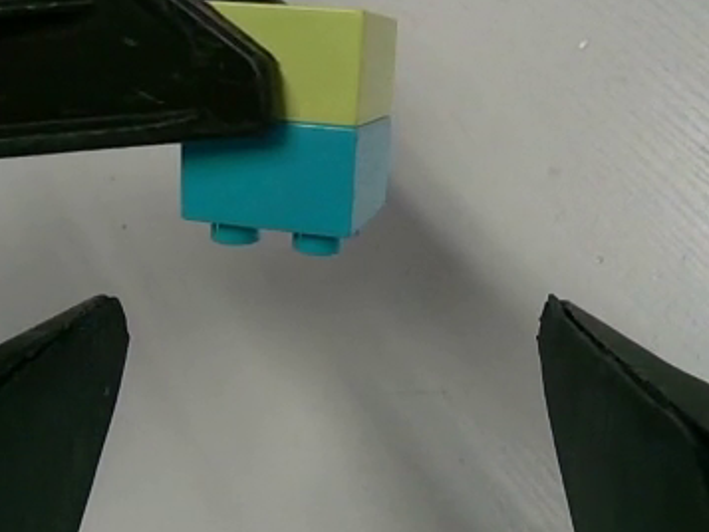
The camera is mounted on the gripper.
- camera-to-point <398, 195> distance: 34.9 cm
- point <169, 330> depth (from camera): 40.7 cm
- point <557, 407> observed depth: 14.0 cm
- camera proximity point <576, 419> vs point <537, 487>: point <576, 419>
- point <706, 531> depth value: 8.1 cm
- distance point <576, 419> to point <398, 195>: 22.8 cm
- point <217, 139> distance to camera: 12.7 cm
